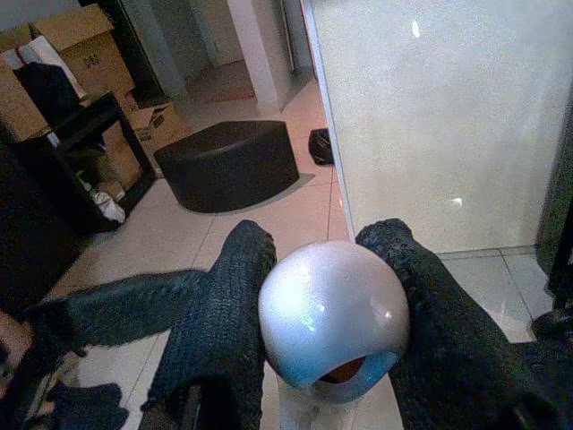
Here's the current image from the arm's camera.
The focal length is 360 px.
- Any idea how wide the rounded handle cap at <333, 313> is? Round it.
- About 3 centimetres across.
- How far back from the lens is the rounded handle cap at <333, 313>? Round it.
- That's 6 centimetres.
